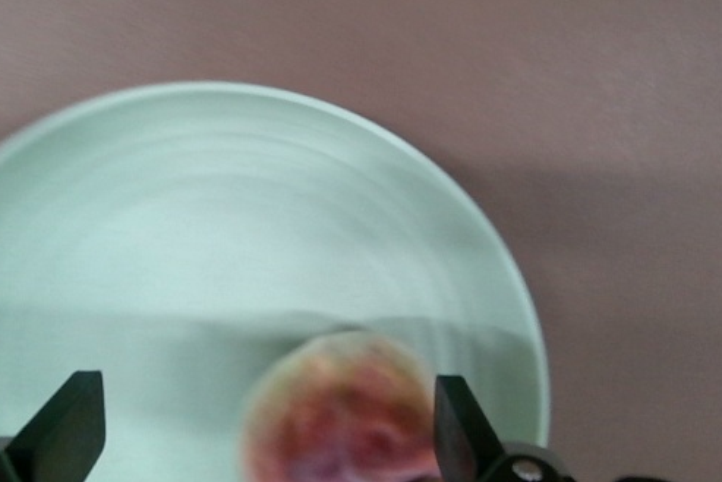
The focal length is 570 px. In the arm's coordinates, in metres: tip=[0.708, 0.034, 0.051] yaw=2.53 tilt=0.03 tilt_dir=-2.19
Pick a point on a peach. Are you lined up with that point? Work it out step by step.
Peach: pixel (339, 446)
Where the gripper would land: (281, 330)
Error right in the image ≈ 0.019 m
Error up in the image ≈ -0.016 m
Image right, in the arm's axes = (cos(yaw), sin(yaw)) = (cos(2.53), sin(2.53)) = (-0.819, 0.574)
Image up, in the arm's axes = (-sin(yaw), cos(yaw)) = (-0.574, -0.819)
Move = error right * image right + error up * image up = 0.019 * (-0.819, 0.574) + (-0.016) * (-0.574, -0.819) = (-0.006, 0.024) m
New position = tip + move = (0.708, 0.034) + (-0.006, 0.024) = (0.702, 0.058) m
Length of the move = sqrt((-0.006)^2 + 0.024^2) = 0.025 m
Lined up (within 0.02 m)? 0.025 >= 0.02, so no
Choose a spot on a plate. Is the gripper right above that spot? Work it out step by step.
Plate: pixel (163, 236)
Where the gripper would land: (281, 330)
Error right in the image ≈ -0.042 m
Error up in the image ≈ 0.036 m
Image right, in the arm's axes = (cos(yaw), sin(yaw)) = (cos(2.53), sin(2.53)) = (-0.819, 0.574)
Image up, in the arm's axes = (-sin(yaw), cos(yaw)) = (-0.574, -0.819)
Move = error right * image right + error up * image up = -0.042 * (-0.819, 0.574) + 0.036 * (-0.574, -0.819) = (0.014, -0.054) m
New position = tip + move = (0.708, 0.034) + (0.014, -0.054) = (0.722, -0.020) m
Length of the move = sqrt(0.014^2 + (-0.054)^2) = 0.056 m
Lined up (within 0.02 m)? 0.056 >= 0.02, so no
